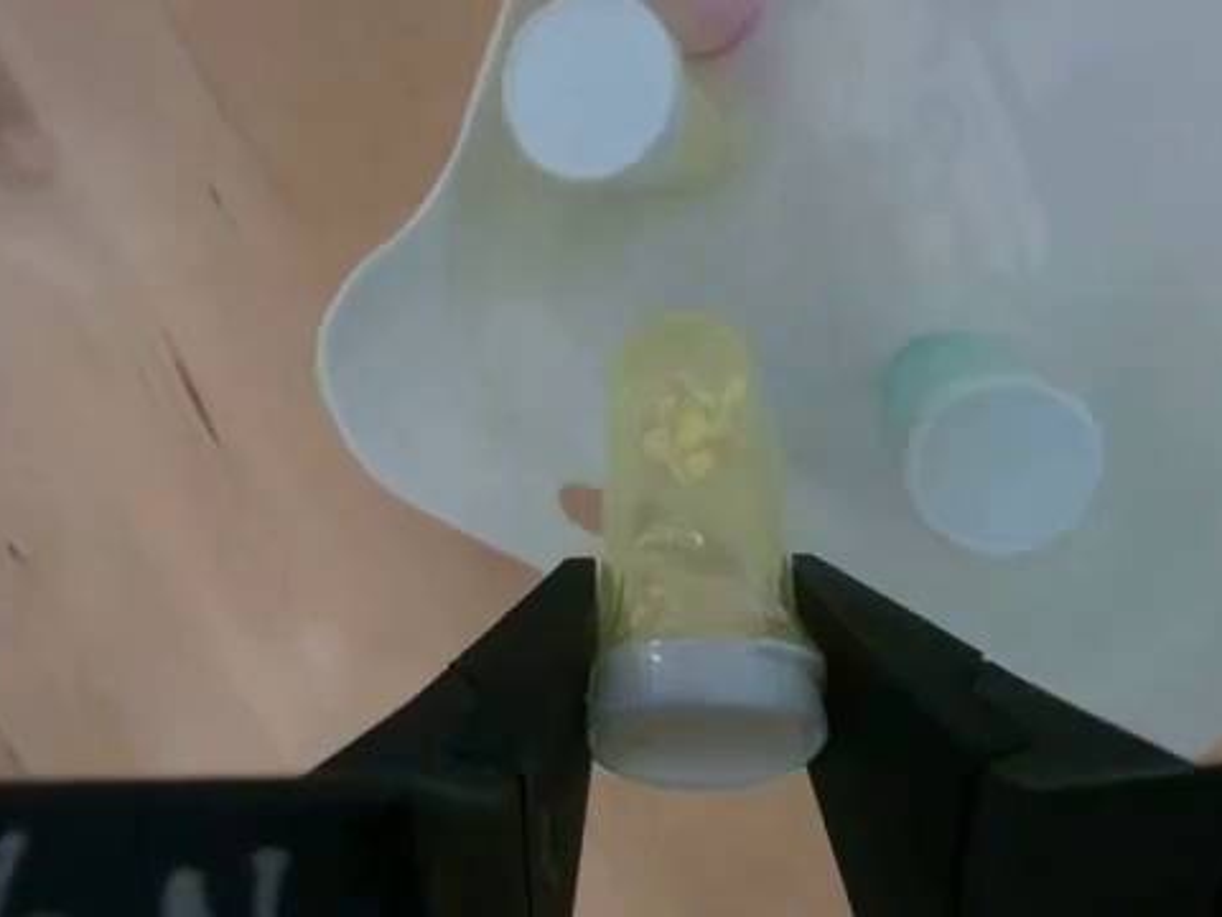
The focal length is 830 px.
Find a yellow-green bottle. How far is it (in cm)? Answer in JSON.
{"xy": [696, 485], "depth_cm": 10.8}
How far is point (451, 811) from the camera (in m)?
0.04
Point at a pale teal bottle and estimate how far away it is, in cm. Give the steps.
Position in the image: (989, 459)
Edge pixels: (929, 526), (1030, 376)
Size in the image = sqrt((1030 - 929)**2 + (526 - 376)**2) = 181 px
Actual size ~ 2.6 cm
Depth = focal length * actual size / size in the image = 830 * 2.6 / 181 = 11.9 cm
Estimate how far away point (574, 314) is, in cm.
19.0
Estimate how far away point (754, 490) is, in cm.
11.1
